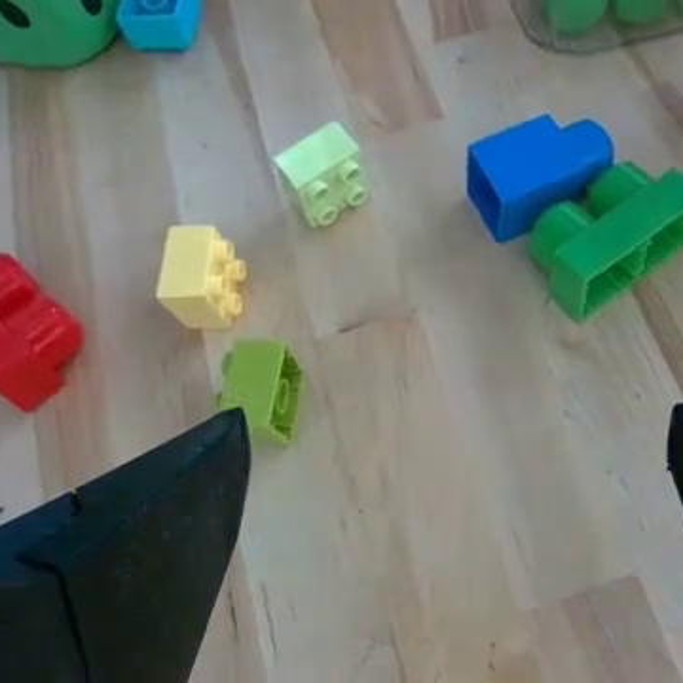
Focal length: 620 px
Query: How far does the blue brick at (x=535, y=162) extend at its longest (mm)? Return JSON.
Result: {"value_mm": 61}
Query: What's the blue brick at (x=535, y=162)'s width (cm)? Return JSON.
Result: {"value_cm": 3.5}
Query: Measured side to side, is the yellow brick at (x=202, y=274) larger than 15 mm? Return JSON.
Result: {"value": true}
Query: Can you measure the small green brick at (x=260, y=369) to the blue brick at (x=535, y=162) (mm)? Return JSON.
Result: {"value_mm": 135}
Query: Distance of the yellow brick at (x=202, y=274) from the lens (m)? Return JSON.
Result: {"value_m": 0.239}
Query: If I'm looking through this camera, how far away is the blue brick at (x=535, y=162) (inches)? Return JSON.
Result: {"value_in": 9.8}
